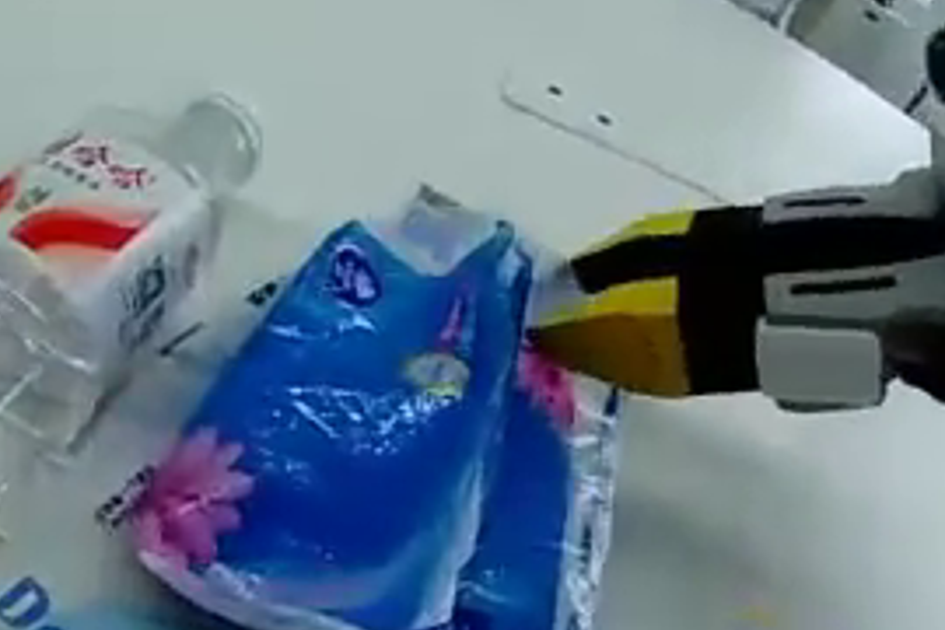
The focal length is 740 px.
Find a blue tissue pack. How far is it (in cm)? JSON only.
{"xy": [386, 488], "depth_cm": 15.8}
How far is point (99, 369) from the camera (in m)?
0.15
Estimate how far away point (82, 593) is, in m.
0.13
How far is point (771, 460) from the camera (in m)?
0.28
